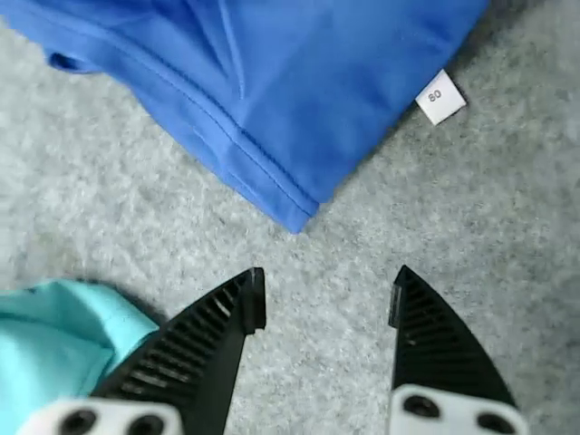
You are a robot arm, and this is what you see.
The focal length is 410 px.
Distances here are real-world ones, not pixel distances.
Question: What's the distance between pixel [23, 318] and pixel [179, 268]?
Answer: Approximately 2.7 inches.

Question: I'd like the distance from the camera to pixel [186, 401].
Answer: Somewhere near 3.1 inches.

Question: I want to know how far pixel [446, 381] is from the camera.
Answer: Around 3.2 inches.

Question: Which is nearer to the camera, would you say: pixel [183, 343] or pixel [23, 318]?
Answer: Pixel [183, 343] is the nearer one.

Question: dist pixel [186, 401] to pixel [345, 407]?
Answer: My estimate is 5.1 inches.

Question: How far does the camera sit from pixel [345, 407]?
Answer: 7.4 inches.

